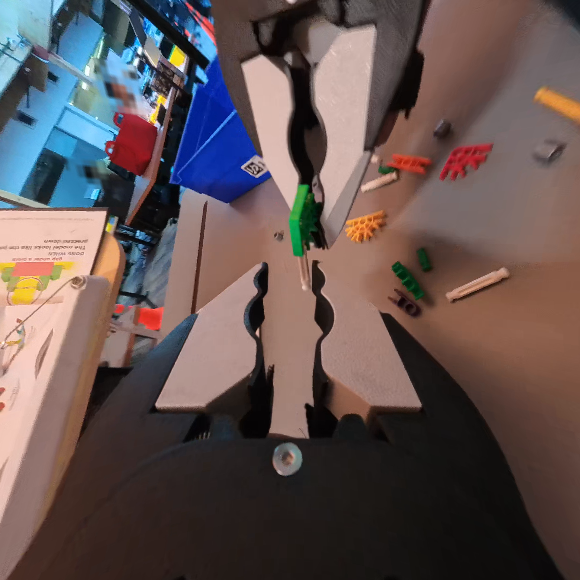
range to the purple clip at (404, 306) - 18.0 cm
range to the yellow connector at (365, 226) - 22.3 cm
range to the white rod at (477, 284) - 15.1 cm
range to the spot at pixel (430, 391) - 6.6 cm
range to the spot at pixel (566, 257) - 13.1 cm
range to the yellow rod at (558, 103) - 14.4 cm
